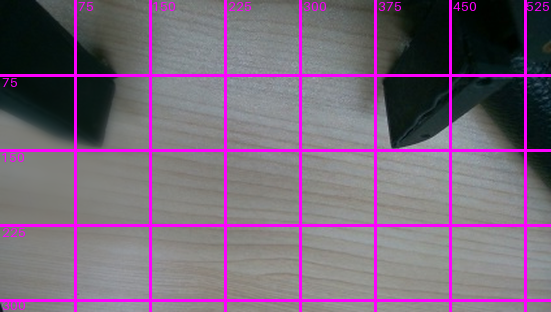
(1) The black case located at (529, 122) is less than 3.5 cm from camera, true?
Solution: no
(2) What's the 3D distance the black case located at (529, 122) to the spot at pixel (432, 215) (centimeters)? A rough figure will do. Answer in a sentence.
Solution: The actual distance between the black case located at (529, 122) and the spot at pixel (432, 215) is close to 5 cm.
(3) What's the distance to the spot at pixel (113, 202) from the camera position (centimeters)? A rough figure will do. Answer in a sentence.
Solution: The camera is separated from the spot at pixel (113, 202) by 12 cm.
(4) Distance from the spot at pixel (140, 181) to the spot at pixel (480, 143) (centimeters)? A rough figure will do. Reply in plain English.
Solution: Straight-line distance, the spot at pixel (480, 143) to the spot at pixel (140, 181): 13 cm.
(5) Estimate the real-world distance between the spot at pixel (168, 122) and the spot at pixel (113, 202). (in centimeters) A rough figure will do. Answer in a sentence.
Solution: In the real scene, the spot at pixel (168, 122) and the spot at pixel (113, 202) are separated by 4 cm, point to point.
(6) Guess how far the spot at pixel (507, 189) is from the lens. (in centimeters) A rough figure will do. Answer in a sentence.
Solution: In this image, the depth of the spot at pixel (507, 189) is roughly 12 cm.
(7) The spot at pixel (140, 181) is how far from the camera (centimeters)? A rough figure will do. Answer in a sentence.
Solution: In camera coordinates, the spot at pixel (140, 181) has a depth of 11 cm.
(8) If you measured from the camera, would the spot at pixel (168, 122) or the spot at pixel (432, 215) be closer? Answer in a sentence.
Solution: Of the spot at pixel (168, 122) and the spot at pixel (432, 215), the camera is closer to the spot at pixel (168, 122).
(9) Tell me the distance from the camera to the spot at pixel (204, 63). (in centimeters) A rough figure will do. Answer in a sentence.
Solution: In this image, the depth of the spot at pixel (204, 63) is roughly 9 cm.
